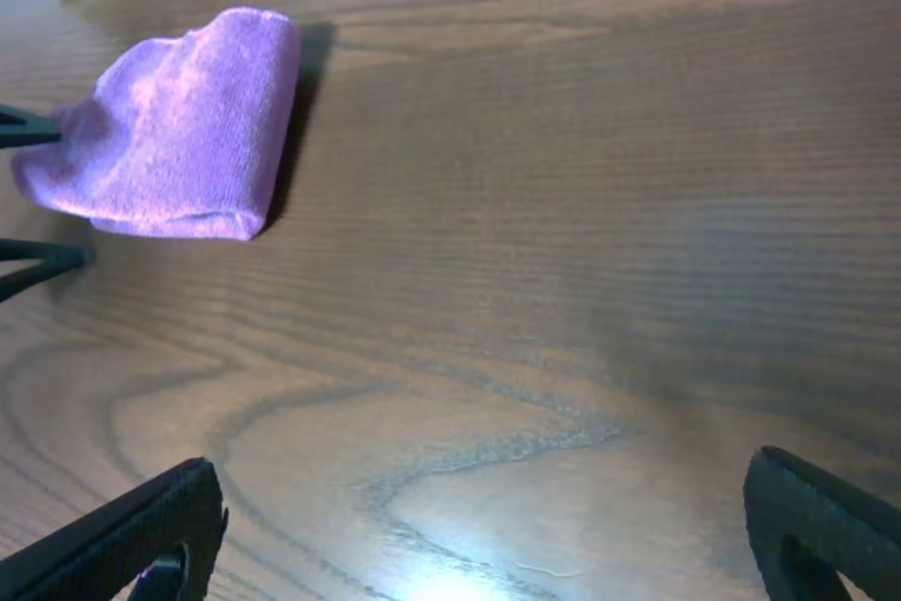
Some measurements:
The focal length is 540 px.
Tell me which way, left or right, the TCP should go for the cloth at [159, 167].
Left.
what's the forward distance to the cloth from the fingertips along the gripper's axis
0.21 meters.
End effector frame, image vertical: up or down toward the cloth?
Up.
